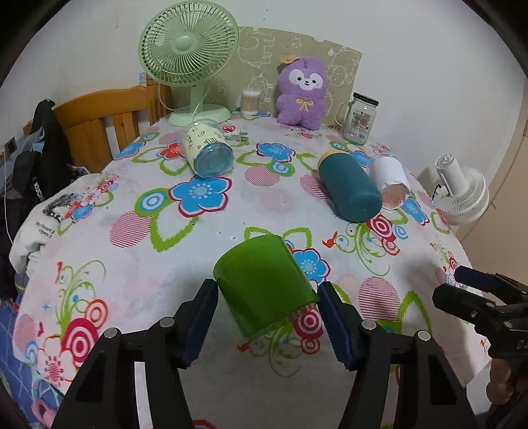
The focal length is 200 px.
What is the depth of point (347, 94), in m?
0.496
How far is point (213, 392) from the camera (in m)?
0.110
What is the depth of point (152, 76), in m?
0.295
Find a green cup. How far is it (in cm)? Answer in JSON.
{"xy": [266, 291], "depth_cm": 9.8}
